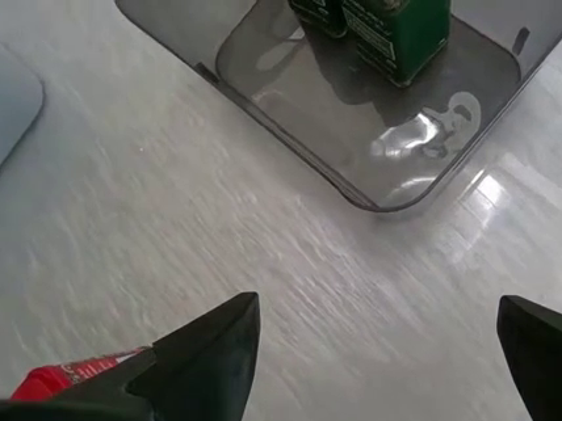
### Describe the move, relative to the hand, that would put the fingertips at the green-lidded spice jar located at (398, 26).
Right 1.8cm, then up 7.9cm, then forward 12.5cm.

